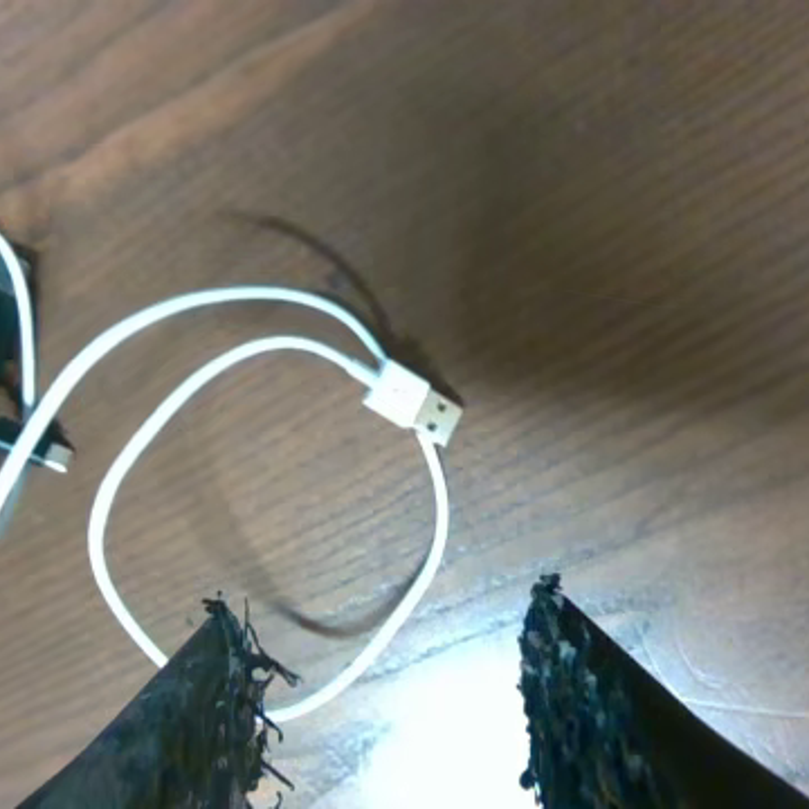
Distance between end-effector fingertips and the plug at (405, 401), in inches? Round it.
About 5 in straight-line.
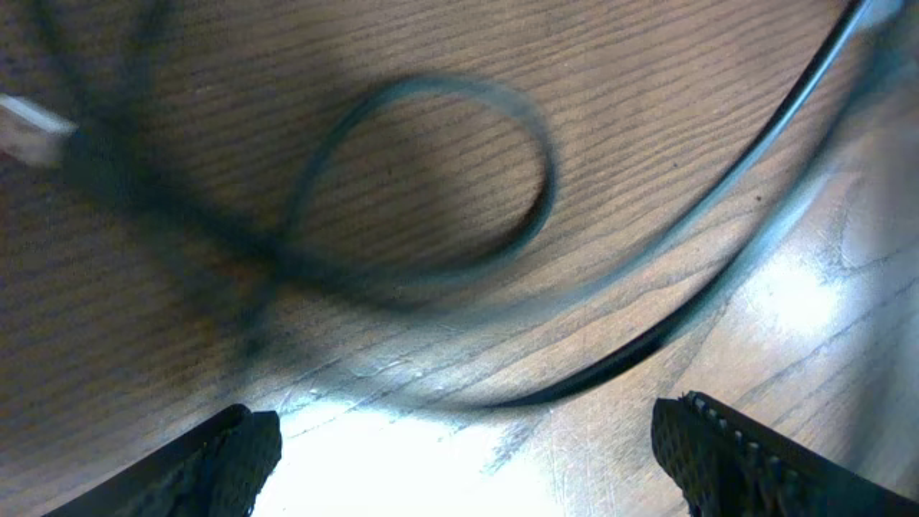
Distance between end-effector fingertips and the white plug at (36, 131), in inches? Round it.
About 5 in straight-line.
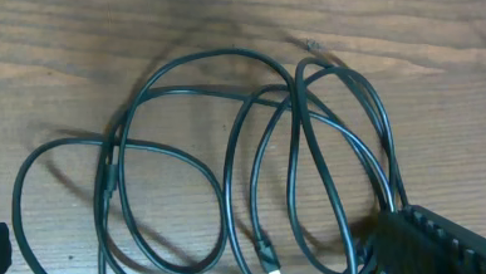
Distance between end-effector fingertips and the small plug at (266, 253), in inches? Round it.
About 8 in straight-line.
